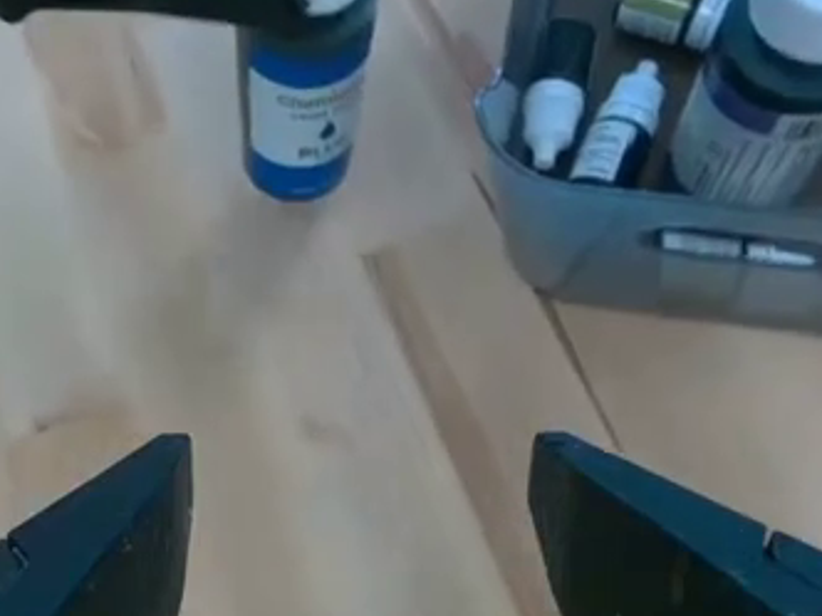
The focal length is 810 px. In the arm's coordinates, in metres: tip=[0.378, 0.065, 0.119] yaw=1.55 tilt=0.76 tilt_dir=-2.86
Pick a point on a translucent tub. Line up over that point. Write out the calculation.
Translucent tub: pixel (753, 270)
Where the gripper would land: (467, 566)
Offset right in the image ≈ 0.076 m
Offset up in the image ≈ 0.065 m
Image right, in the arm's axes = (cos(yaw), sin(yaw)) = (cos(1.55), sin(1.55)) = (0.021, 1.000)
Image up, in the arm's axes = (-sin(yaw), cos(yaw)) = (-1.000, 0.021)
Move = offset right × image right + offset up × image up = 0.076 × (0.021, 1.000) + 0.065 × (-1.000, 0.021) = (-0.063, 0.077) m
Goal = tip + move = (0.378, 0.065) + (-0.063, 0.077) = (0.315, 0.142) m
Length of the move = √((-0.063)² + 0.077²) = 0.099 m
Lined up before moving (within 0.02 m)? 0.099 ≥ 0.02, so no
